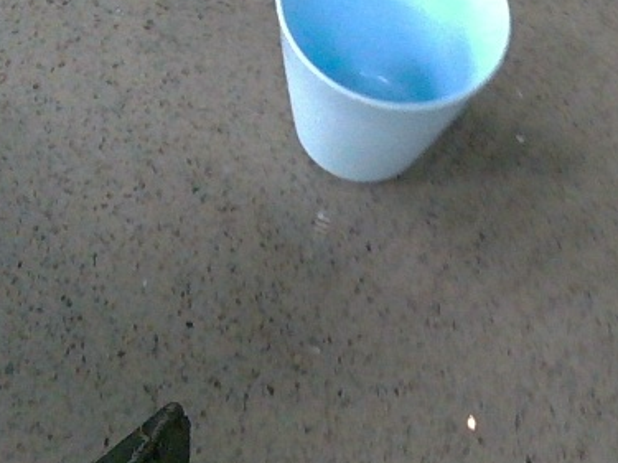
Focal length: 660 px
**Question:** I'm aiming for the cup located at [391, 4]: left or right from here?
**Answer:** Left

